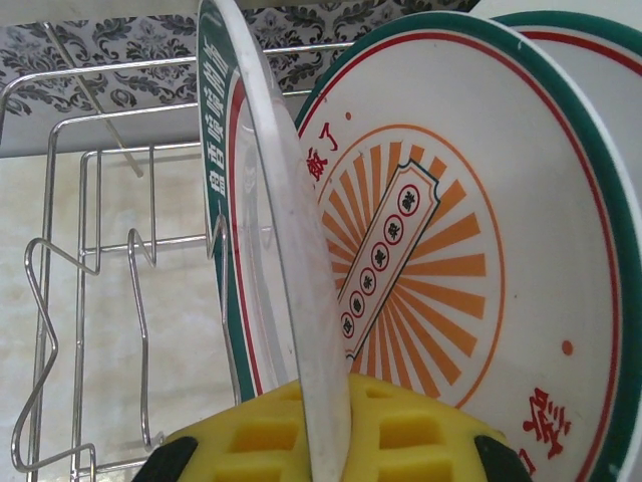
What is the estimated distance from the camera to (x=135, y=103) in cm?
23.3

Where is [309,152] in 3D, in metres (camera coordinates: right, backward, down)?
(-0.006, -0.189, -0.044)

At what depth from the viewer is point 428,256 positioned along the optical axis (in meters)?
0.130

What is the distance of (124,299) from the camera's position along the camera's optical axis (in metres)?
0.233

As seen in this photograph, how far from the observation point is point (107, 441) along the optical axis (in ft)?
0.685

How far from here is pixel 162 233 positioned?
0.809ft

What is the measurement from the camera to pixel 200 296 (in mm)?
235

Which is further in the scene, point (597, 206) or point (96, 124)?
point (96, 124)

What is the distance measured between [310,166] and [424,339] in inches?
3.90

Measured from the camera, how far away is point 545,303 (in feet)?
0.301

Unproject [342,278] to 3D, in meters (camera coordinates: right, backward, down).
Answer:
(0.009, -0.175, 0.015)

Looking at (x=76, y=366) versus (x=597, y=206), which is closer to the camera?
(x=597, y=206)

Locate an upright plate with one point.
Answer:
[273,211]

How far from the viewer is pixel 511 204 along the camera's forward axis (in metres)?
0.102

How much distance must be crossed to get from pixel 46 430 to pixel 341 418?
0.722 feet

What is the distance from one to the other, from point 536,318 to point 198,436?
0.079 meters

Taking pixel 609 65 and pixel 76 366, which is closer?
pixel 609 65

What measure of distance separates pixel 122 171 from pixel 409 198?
204 millimetres
